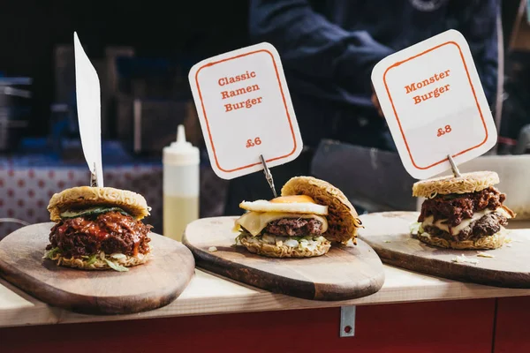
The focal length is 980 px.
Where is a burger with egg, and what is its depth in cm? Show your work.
Position in the image: (298, 221)
Endpoints: (237, 230), (354, 210)
Span in pixels = sqrt((354 - 237)^2 + (230 - 210)^2) = 119 px
Physical span: about 14.0 cm
Distance = focal length * physical span / span in pixels = 980 * 14.0 / 119 = 115.3 cm
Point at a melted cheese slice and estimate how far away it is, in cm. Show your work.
Position in the image: (268, 217)
Endpoints: (236, 221), (325, 218)
Span in pixels = sqrt((325 - 236)^2 + (221 - 218)^2) = 89 px
Physical span: about 10.5 cm
Distance = focal length * physical span / span in pixels = 980 * 10.5 / 89 = 115.6 cm
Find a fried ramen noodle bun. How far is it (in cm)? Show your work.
Position in the image: (100, 261)
Endpoints: (48, 258), (148, 259)
Span in pixels = sqrt((148 - 48)^2 + (259 - 258)^2) = 100 px
Physical span: about 10.9 cm
Distance = focal length * physical span / span in pixels = 980 * 10.9 / 100 = 106.8 cm
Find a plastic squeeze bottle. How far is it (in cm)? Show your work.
Position in the image: (180, 185)
Endpoints: (177, 239), (183, 125)
Span in pixels = sqrt((183 - 177)^2 + (239 - 125)^2) = 114 px
Physical span: about 17.3 cm
Distance = focal length * physical span / span in pixels = 980 * 17.3 / 114 = 148.7 cm
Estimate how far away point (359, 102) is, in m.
1.865
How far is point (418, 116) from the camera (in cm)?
121.5
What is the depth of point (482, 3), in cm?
198.1
